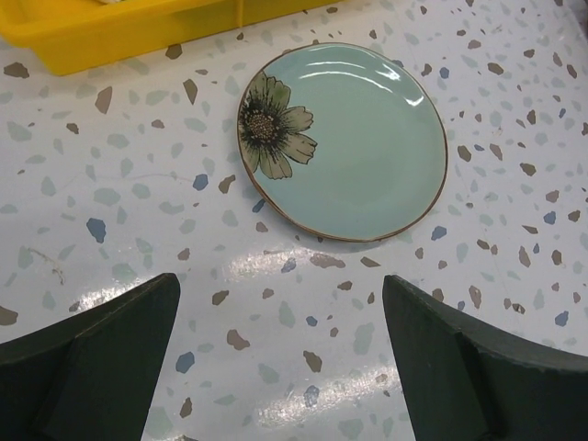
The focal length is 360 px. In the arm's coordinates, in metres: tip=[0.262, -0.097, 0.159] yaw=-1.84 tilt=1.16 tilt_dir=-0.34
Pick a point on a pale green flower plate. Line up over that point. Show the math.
Pale green flower plate: pixel (342, 135)
Spot straight below the gripper: (255, 309)
Gap right in the image: about 0.076 m
Gap up in the image: about 0.165 m
Image right, in the arm's axes = (cos(yaw), sin(yaw)) = (cos(-1.84), sin(-1.84)) = (-0.266, -0.964)
Image up, in the arm's axes = (-sin(yaw), cos(yaw)) = (0.964, -0.266)
Move = gap right * image right + gap up * image up = 0.076 * (-0.266, -0.964) + 0.165 * (0.964, -0.266) = (0.139, -0.117) m
Target = tip + move = (0.262, -0.097) + (0.139, -0.117) = (0.401, -0.214) m
Distance to move = sqrt(0.139^2 + (-0.117)^2) = 0.182 m
Lined up already (within 0.02 m)? 0.182 >= 0.02, so no
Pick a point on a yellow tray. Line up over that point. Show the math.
Yellow tray: pixel (76, 36)
Spot straight below the gripper: (255, 309)
Gap right in the image: about -0.147 m
Gap up in the image: about 0.193 m
Image right, in the arm's axes = (cos(yaw), sin(yaw)) = (cos(-1.84), sin(-1.84)) = (-0.266, -0.964)
Image up, in the arm's axes = (-sin(yaw), cos(yaw)) = (0.964, -0.266)
Move = gap right * image right + gap up * image up = -0.147 * (-0.266, -0.964) + 0.193 * (0.964, -0.266) = (0.225, 0.090) m
Target = tip + move = (0.262, -0.097) + (0.225, 0.090) = (0.487, -0.007) m
Distance to move = sqrt(0.225^2 + 0.090^2) = 0.242 m
Lined up already (within 0.02 m)? 0.242 >= 0.02, so no
